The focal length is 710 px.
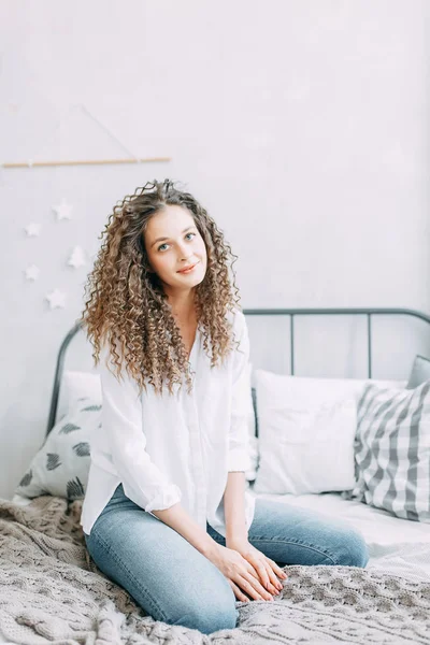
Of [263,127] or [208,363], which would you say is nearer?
[208,363]

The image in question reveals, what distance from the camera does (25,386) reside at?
2.65m

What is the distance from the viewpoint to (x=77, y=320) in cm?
257

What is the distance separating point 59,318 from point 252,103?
40.8 inches

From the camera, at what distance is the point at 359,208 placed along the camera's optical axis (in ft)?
8.00

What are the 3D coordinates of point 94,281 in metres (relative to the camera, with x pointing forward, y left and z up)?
(1.76, 0.30, 0.10)

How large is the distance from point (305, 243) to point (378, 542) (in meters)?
1.12

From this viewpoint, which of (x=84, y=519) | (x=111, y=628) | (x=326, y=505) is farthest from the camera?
(x=326, y=505)

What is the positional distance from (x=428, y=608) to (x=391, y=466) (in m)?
0.73

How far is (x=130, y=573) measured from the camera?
140 centimetres

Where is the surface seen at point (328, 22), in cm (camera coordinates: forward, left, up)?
(243, -39, 103)

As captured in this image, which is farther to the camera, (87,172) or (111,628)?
(87,172)

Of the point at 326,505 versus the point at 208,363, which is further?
the point at 326,505

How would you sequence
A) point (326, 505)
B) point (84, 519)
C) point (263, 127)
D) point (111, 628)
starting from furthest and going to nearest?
point (263, 127), point (326, 505), point (84, 519), point (111, 628)

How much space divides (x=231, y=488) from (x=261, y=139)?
134cm

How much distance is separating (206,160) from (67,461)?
1.14 metres

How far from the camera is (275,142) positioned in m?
2.48

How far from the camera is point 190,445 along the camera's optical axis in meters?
1.62

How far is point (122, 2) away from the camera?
100 inches

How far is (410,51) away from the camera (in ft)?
7.84

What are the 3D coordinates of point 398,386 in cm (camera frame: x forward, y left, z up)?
(228, -59, -21)

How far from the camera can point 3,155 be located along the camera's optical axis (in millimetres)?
2637

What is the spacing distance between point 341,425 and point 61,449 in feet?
2.79
